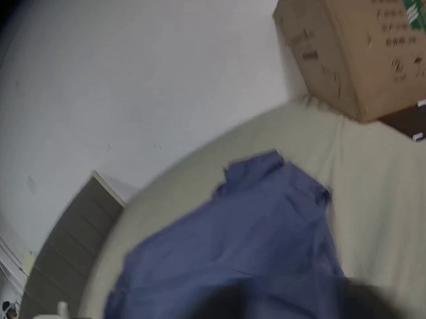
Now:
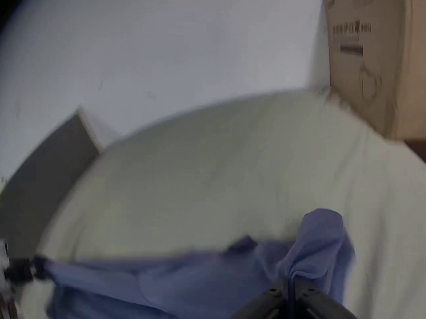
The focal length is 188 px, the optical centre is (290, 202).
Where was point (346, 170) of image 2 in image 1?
[325, 160]
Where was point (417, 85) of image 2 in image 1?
[368, 65]
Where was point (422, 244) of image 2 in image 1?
[400, 199]
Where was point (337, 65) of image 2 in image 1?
[306, 72]
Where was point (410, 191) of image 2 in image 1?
[384, 159]
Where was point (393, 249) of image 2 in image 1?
[371, 210]
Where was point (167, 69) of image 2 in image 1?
[163, 121]
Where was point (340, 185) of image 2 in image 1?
[321, 174]
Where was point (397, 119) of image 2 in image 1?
[363, 102]
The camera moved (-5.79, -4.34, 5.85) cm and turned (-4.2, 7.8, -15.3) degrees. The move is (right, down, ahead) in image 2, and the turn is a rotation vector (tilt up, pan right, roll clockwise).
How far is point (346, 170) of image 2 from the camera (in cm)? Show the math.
Same point in image 1: (325, 160)
Lens distortion: small
Without the rotation = (325, 160) rotated by (4.2, -7.8, 15.3) degrees = (311, 154)
Parallax in x = 311 - 346 = -35 px
Pixels from centre = 311 - 290 = 21 px
Depth = (focal length × move right - pixels from centre × move ahead) / parallax = (188 × (-5.79) - 21 × 5.85) / (-35) = (-1088.52 - 122.85) / (-35) = -1211.37 / (-35) = 34.6 cm
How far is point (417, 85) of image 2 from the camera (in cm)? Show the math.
Same point in image 1: (368, 65)
Lens distortion: too large to triangulate
Depth by eye ≈ 31.2 cm
